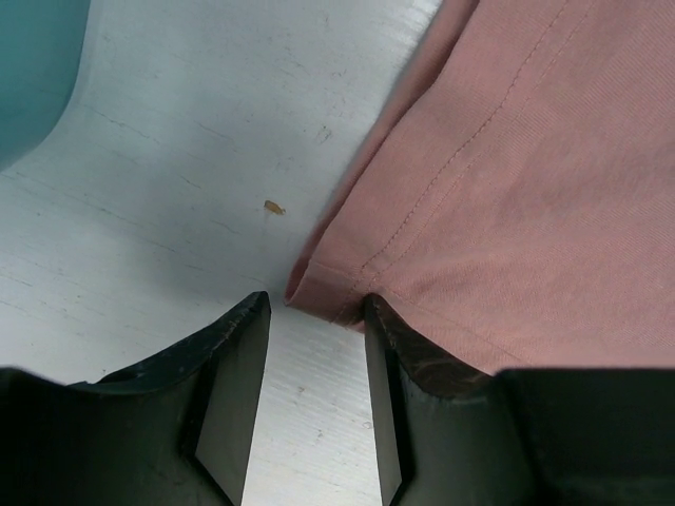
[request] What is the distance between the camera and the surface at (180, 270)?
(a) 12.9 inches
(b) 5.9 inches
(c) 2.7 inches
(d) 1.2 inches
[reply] b
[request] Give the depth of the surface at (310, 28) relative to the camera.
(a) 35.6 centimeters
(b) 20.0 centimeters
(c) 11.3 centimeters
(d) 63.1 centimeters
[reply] c
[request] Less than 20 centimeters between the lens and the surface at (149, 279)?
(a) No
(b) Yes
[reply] b
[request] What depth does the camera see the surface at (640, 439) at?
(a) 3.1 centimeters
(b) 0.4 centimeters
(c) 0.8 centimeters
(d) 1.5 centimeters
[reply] a
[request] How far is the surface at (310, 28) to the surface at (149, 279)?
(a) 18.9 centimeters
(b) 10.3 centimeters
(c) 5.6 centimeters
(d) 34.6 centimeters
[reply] b
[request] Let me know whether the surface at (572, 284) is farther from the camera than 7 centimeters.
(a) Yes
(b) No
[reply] a
